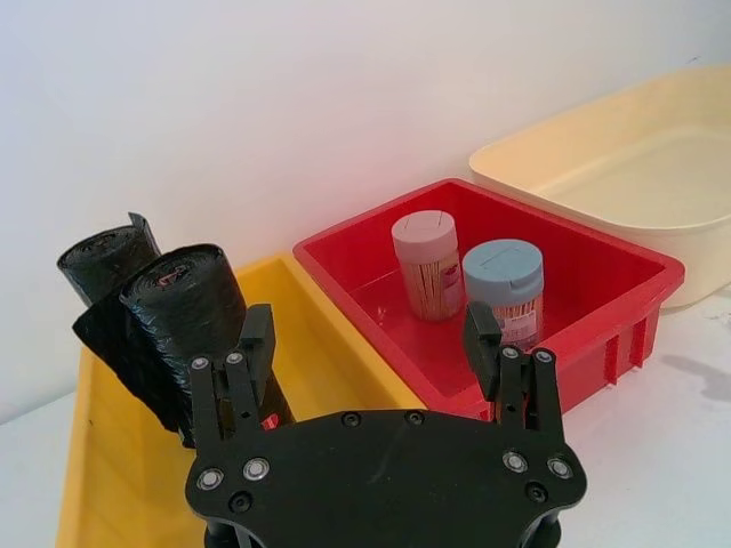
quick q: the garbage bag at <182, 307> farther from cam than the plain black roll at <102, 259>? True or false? false
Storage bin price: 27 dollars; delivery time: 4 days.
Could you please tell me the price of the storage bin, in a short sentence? The storage bin costs 27 dollars.
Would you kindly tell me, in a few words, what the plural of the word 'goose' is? The plural is 'geese'.
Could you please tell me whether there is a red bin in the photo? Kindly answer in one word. Yes
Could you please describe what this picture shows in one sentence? A black gripper is in front of a yellow bin holding black plastic rolls, a red bin with two lidded containers of thin sticks, and a cream-coloured tub, all against a white wall.
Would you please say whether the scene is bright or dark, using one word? Bright
